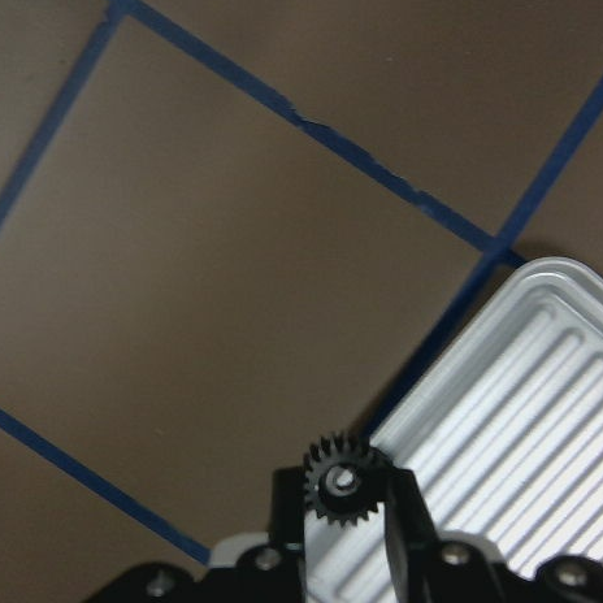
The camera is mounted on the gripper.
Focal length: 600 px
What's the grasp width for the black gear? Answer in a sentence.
To grasp the black gear, the gripper must open about 1.9 centimetres.
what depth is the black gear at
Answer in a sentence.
In camera coordinates, the black gear has a depth of 15.5 centimetres.
